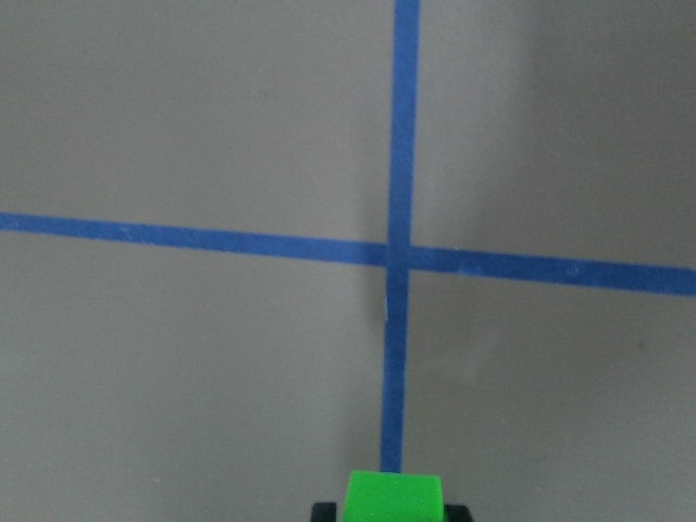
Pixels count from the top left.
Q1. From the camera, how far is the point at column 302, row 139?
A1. 216 millimetres.

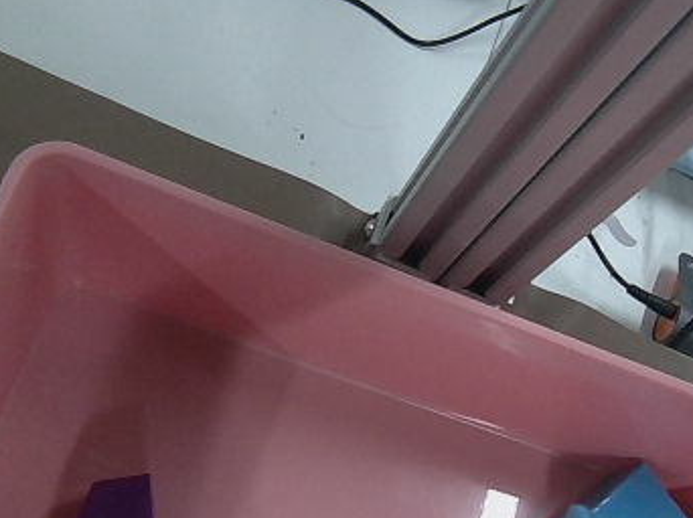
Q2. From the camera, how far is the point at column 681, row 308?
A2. 548 millimetres.

